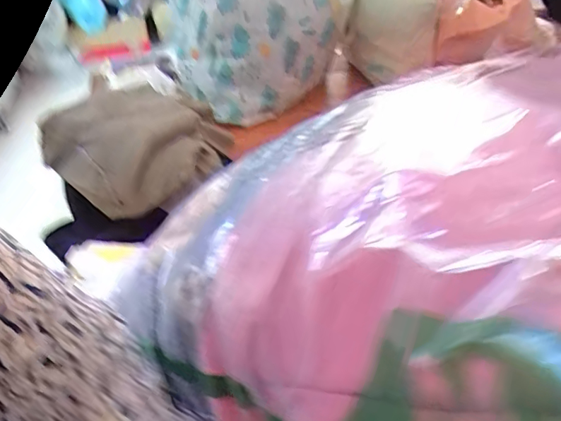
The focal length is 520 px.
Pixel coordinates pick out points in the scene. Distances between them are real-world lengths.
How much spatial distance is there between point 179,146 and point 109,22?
1.992 metres

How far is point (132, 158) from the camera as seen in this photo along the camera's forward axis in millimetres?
915

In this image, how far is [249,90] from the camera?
4.191 ft

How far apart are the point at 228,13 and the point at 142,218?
0.570 meters

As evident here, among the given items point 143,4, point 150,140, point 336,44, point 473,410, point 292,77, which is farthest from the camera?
point 143,4

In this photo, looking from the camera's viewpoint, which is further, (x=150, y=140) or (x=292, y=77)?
(x=292, y=77)

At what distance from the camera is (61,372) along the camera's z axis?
28.0 cm

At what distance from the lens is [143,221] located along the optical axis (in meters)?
0.902

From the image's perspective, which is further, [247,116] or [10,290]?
[247,116]

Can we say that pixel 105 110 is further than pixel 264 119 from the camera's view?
No

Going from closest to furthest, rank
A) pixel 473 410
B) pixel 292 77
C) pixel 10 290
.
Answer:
pixel 473 410 < pixel 10 290 < pixel 292 77

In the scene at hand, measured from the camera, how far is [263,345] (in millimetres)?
172

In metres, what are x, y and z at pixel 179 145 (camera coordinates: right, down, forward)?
(-0.178, -0.115, 0.924)

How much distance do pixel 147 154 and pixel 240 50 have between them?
457mm

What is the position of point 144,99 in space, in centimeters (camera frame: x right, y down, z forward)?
(-26.0, -21.2, 99.8)

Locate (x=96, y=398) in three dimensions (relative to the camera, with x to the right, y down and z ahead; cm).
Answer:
(-9.8, 10.0, 27.9)

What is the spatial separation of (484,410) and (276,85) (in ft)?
4.079

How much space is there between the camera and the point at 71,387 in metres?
0.280

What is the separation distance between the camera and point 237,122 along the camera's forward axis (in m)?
1.290

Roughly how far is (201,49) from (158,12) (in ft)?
5.152

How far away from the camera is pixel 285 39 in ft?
4.060

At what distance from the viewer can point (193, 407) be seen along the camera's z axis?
0.963 feet

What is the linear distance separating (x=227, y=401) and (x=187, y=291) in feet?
0.219
